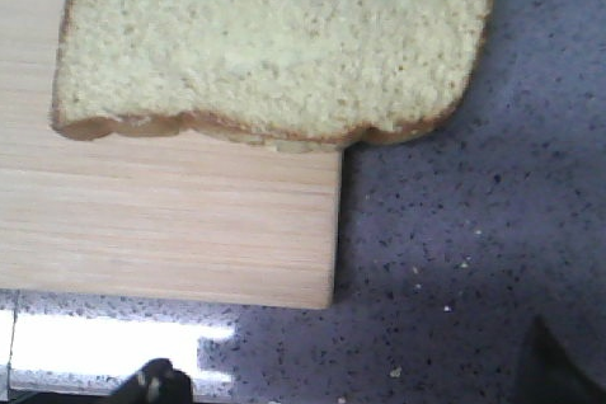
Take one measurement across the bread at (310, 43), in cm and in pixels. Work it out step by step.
True size ≈ 13.8 cm
Edges: (60, 43), (479, 43)
Size in pixels = 479 − 60 = 419 px
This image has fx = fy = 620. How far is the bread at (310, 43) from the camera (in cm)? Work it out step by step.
Distance from the camera = focal length × true size ÷ size in pixels = 620 × 13.8 ÷ 419 = 20.4 cm
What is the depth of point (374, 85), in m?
0.207
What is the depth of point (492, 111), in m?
0.243
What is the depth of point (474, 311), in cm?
23.7
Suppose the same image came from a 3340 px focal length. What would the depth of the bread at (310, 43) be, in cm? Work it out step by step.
Distance from the camera = focal length × true size ÷ size in pixels = 3340 × 13.8 ÷ 419 = 110.0 cm
